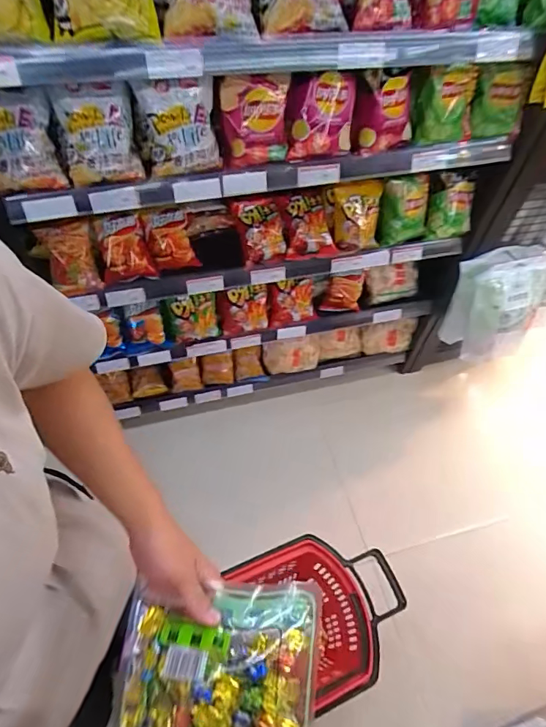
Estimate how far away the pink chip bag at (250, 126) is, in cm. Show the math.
Edges: (254, 75), (254, 166)
Physical span ≈ 19.6 cm
Span in pixels = 166 − 75 = 91 px
Focal length ≈ 440 px
Distance from the camera = focal length × physical span / span in pixels = 440 × 19.6 / 91 = 94.8 cm
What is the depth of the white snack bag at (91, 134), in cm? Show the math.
Edges: (88, 83), (108, 182)
Physical span ≈ 20.8 cm
Span in pixels = √((108 − 88)² + (182 − 83)²) = 101 px
Distance from the camera = focal length × physical span / span in pixels = 440 × 20.8 / 101 = 90.6 cm
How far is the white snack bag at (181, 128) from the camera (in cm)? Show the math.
Edges: (171, 80), (181, 175)
Physical span ≈ 19.6 cm
Span in pixels = √((181 − 171)² + (175 − 80)²) = 96 px
Distance from the camera = focal length × physical span / span in pixels = 440 × 19.6 / 96 = 89.8 cm
